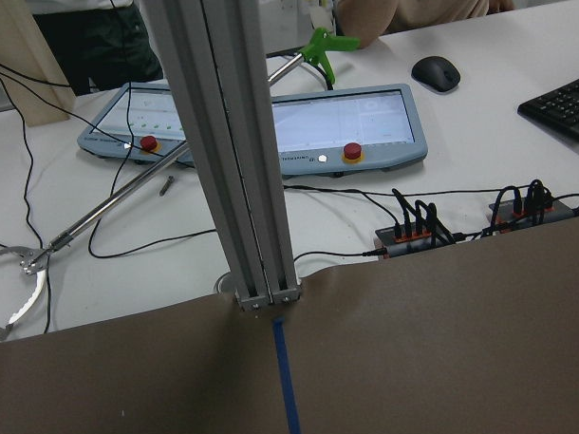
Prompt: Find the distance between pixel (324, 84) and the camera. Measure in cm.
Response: roughly 93.3 centimetres

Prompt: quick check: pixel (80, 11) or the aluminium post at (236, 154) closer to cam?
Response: the aluminium post at (236, 154)

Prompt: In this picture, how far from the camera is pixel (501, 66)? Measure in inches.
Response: roughly 35.9 inches

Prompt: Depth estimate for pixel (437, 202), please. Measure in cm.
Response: roughly 68.5 centimetres

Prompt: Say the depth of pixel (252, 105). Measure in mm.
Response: roughly 293 millimetres

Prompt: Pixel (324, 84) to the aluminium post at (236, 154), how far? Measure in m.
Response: roughly 0.668 metres

